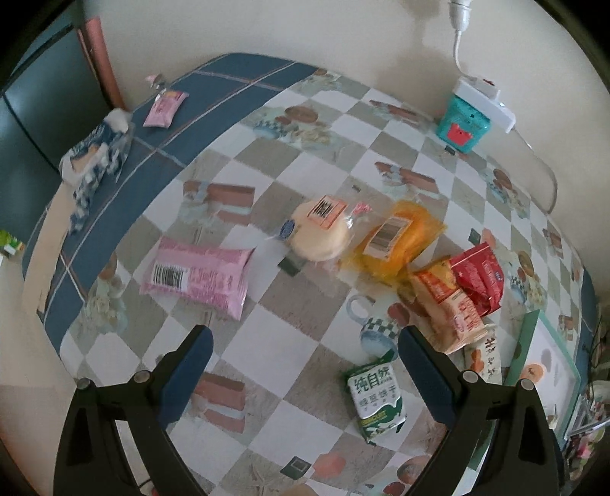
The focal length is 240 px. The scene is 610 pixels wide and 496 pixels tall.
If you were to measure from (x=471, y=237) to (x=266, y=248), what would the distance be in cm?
25.9

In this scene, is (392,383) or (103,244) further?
(103,244)

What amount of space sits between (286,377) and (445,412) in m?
0.152

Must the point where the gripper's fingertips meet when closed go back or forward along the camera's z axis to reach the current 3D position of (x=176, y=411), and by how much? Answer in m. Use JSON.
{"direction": "back", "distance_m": 0.069}

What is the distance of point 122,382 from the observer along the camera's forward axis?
0.541 feet

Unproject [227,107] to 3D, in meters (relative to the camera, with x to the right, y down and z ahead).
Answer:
(-0.124, -0.250, 0.304)

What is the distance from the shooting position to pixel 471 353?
0.186m

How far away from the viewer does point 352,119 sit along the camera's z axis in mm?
308

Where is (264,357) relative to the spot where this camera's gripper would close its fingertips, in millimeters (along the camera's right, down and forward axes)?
(-34, 48, 61)

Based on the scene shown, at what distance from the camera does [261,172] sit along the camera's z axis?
0.258 meters

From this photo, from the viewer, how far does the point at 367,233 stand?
20.4 centimetres

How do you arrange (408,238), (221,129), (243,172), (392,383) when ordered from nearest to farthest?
(392,383), (408,238), (243,172), (221,129)

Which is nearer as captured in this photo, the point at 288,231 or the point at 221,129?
the point at 288,231

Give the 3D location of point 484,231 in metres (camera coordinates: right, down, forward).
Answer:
(0.255, -0.043, 0.258)

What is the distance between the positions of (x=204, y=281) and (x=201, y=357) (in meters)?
0.097

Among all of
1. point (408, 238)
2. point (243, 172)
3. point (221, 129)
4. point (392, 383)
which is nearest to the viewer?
point (392, 383)

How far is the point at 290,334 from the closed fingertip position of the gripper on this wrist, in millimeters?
77

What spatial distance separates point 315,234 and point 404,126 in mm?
288

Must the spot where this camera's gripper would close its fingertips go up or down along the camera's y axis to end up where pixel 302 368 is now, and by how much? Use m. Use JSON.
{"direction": "down", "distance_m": 0.058}

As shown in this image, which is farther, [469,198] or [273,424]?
[469,198]

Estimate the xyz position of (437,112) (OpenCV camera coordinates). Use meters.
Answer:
(0.258, -0.290, 0.330)

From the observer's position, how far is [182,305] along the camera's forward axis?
7.88 inches

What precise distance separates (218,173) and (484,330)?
13.67 inches

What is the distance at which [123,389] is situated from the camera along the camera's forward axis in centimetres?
5.3

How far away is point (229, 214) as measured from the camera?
9.31 inches

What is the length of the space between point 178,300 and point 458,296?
0.266 meters

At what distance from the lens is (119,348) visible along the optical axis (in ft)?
0.580
